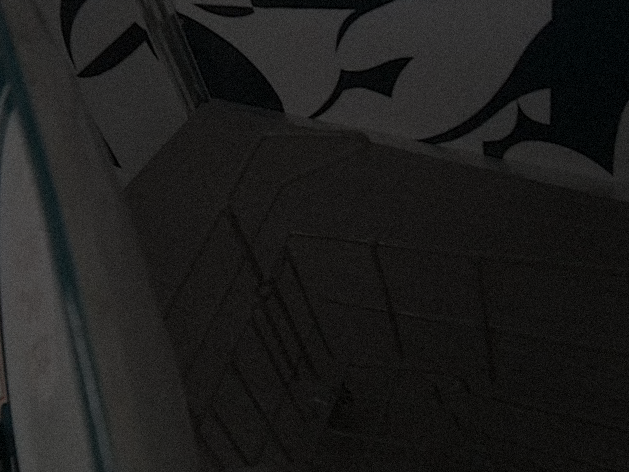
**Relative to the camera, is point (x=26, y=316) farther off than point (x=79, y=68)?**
no

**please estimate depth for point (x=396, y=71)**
approx. 69.4 centimeters

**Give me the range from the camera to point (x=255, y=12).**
approx. 75.8 centimeters

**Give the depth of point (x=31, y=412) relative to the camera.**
approx. 17.4 centimeters

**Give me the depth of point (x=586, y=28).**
approx. 55.8 centimeters

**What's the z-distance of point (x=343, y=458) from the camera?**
approx. 50.8 centimeters

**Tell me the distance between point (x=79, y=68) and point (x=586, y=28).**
approx. 55.4 centimeters

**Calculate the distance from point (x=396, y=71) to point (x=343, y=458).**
approx. 37.1 centimeters

